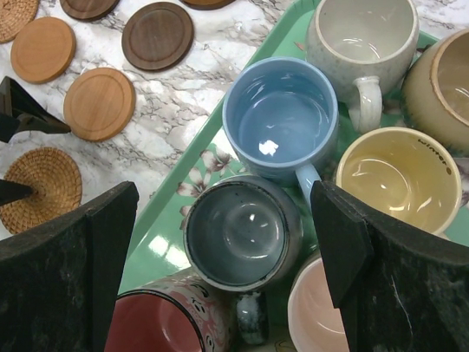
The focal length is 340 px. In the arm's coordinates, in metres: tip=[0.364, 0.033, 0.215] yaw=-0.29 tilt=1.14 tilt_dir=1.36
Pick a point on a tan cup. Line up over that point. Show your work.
Tan cup: at (459, 85)
Going straight down, the gripper lands at: (264, 211)
Offset right in the image ~ 0.185 m
Offset up in the image ~ 0.108 m
Image right, in the arm's axes = (cos(yaw), sin(yaw)) = (cos(-0.29), sin(-0.29)) = (0.958, -0.286)
Image up, in the arm's axes = (-sin(yaw), cos(yaw)) = (0.286, 0.958)
Move = offset right * image right + offset up * image up = 0.185 * (0.958, -0.286) + 0.108 * (0.286, 0.958) = (0.208, 0.051) m
Goal = tip + move = (0.364, 0.033) + (0.208, 0.051) = (0.572, 0.084) m
Distance to move = sqrt(0.208**2 + 0.051**2) = 0.214 m
Lined up before the move (within 0.02 m)? 0.214 >= 0.02, so no
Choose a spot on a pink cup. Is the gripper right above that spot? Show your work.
Pink cup: at (153, 310)
Going straight down, the gripper lands at: (264, 211)
Offset right in the image ~ -0.076 m
Offset up in the image ~ -0.075 m
Image right, in the arm's axes = (cos(yaw), sin(yaw)) = (cos(-0.29), sin(-0.29)) = (0.958, -0.286)
Image up, in the arm's axes = (-sin(yaw), cos(yaw)) = (0.286, 0.958)
Move = offset right * image right + offset up * image up = -0.076 * (0.958, -0.286) + (-0.075) * (0.286, 0.958) = (-0.094, -0.050) m
Goal = tip + move = (0.364, 0.033) + (-0.094, -0.050) = (0.270, -0.017) m
Distance to move = sqrt((-0.094)**2 + (-0.050)**2) = 0.106 m
Lined up (within 0.02 m)? 0.106 >= 0.02, so no
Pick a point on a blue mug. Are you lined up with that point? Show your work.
Blue mug: at (281, 114)
Going straight down, the gripper lands at: (264, 211)
Offset right in the image ~ 0.020 m
Offset up in the image ~ 0.097 m
Image right, in the arm's axes = (cos(yaw), sin(yaw)) = (cos(-0.29), sin(-0.29)) = (0.958, -0.286)
Image up, in the arm's axes = (-sin(yaw), cos(yaw)) = (0.286, 0.958)
Move = offset right * image right + offset up * image up = 0.020 * (0.958, -0.286) + 0.097 * (0.286, 0.958) = (0.047, 0.087) m
Goal = tip + move = (0.364, 0.033) + (0.047, 0.087) = (0.411, 0.120) m
Distance to move = sqrt(0.047**2 + 0.087**2) = 0.099 m
Lined up (within 0.02 m)? 0.099 >= 0.02, so no
